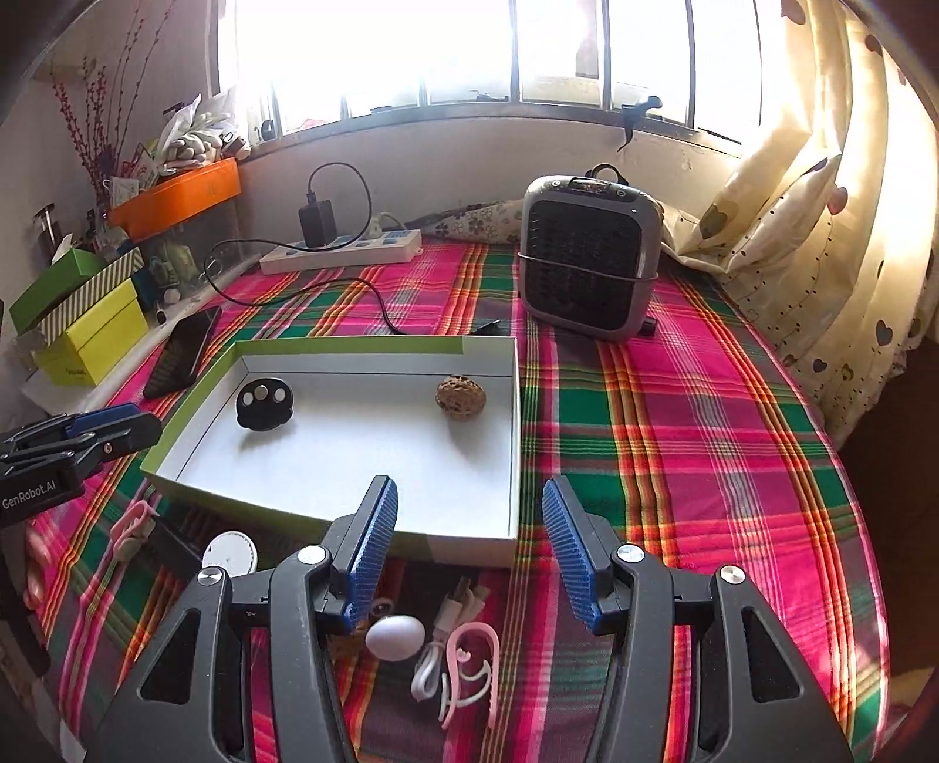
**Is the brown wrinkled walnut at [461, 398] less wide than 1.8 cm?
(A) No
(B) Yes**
A

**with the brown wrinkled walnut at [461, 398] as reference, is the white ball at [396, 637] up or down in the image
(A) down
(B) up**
A

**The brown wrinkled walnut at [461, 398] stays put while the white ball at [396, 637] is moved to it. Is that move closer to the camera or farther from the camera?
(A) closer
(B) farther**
B

